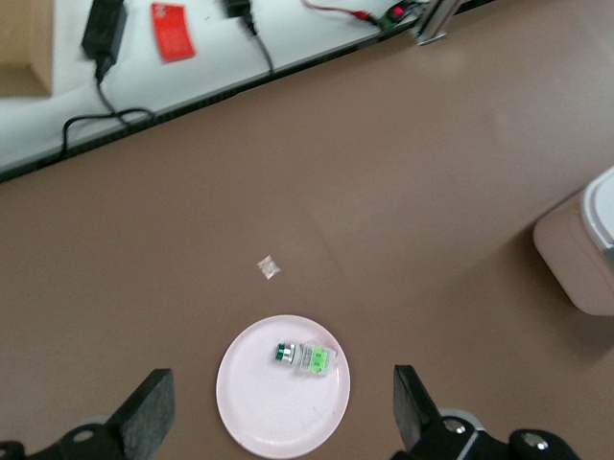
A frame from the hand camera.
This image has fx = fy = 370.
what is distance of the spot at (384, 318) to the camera Somewhere near 0.581m.
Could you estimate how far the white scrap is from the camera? 0.565m or so.
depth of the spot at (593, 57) Depth: 0.849m.
